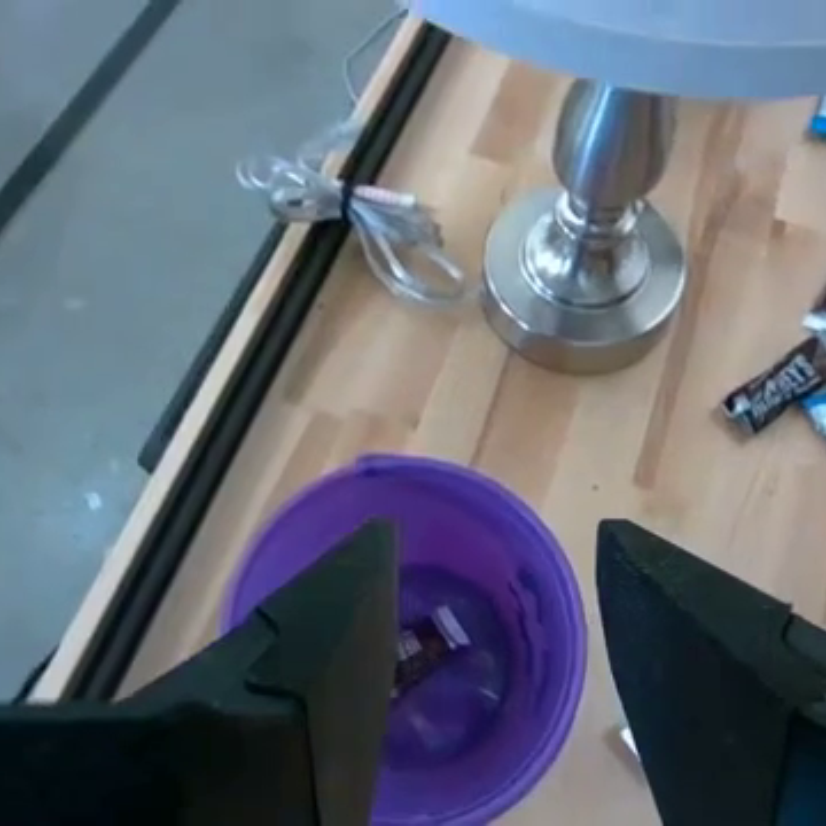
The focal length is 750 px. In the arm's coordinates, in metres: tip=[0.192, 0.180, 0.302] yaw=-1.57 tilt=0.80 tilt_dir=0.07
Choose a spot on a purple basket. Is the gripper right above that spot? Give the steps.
Purple basket: at (439, 473)
Spot straight below the gripper: (502, 710)
Offset right in the picture ~ -0.023 m
Offset up in the picture ~ 0.090 m
Picture right, in the arm's axes = (cos(yaw), sin(yaw)) = (cos(-1.57), sin(-1.57)) = (0.001, -1.000)
Picture up, in the arm's axes = (-sin(yaw), cos(yaw)) = (1.000, 0.001)
Move = offset right * picture right + offset up * picture up = -0.023 * (0.001, -1.000) + 0.090 * (1.000, 0.001) = (0.090, 0.023) m
Goal = tip + move = (0.192, 0.180) + (0.090, 0.023) = (0.282, 0.203) m
Distance to move = sqrt(0.090**2 + 0.023**2) = 0.093 m
Lined up (within 0.02 m)? 0.093 >= 0.02, so no
